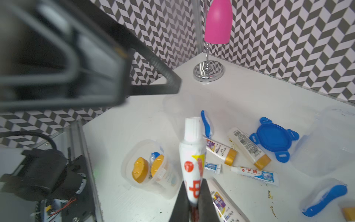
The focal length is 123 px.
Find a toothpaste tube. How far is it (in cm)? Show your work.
Pixel: (192, 154)
Edge pixels: (180, 161), (204, 161)
Apparent size = 204 - 180 = 24 px
True size ~ 1.4 cm
Depth = focal length * true size / apparent size = 123 * 1.4 / 24 = 7.2 cm
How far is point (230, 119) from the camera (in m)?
0.41
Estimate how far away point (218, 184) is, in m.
0.30
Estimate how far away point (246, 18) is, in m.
0.48
